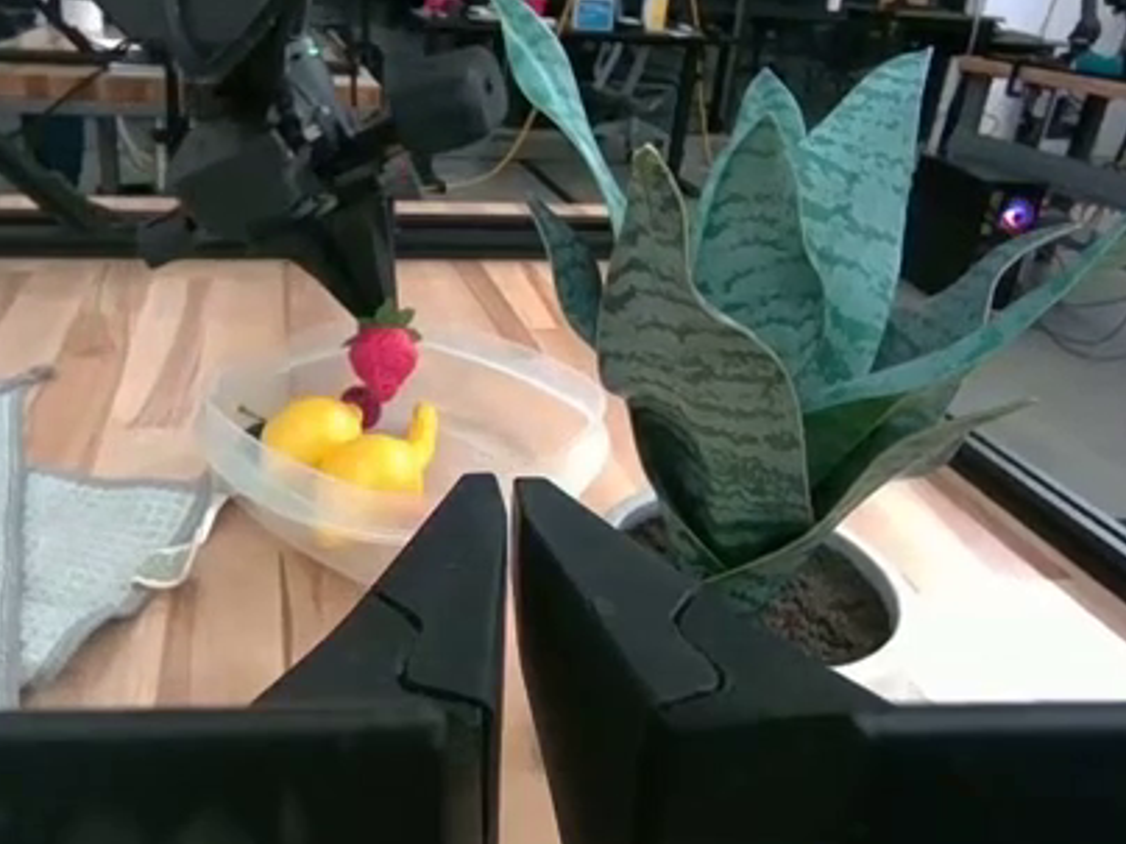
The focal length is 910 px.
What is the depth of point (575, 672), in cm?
7.8
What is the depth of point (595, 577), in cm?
7.8
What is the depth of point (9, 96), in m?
1.54
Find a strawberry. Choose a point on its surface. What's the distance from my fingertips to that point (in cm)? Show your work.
Where the fingertips would meet: pixel (530, 515), depth: about 10.9 cm
Strawberry: pixel (380, 349), depth: about 42.5 cm
Forward = object depth - fingertip depth = 42.5 - 10.9 = 31.6 cm
Right of the fingertips: about -3.9 cm
Down from the fingertips: about -2.3 cm
Total distance = sqrt(forward^2 + right^2 + down^2) = sqrt(31.6^2 + (-3.9)^2 + (-2.3)^2) = 31.9 cm
